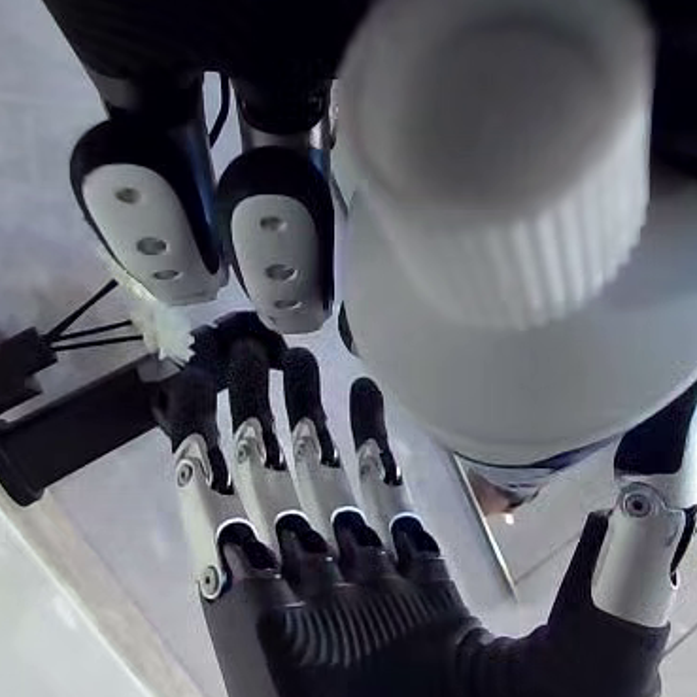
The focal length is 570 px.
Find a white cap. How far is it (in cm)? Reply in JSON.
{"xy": [493, 140], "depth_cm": 5.1}
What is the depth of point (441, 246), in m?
0.057
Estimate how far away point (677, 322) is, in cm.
6.1
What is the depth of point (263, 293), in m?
0.108
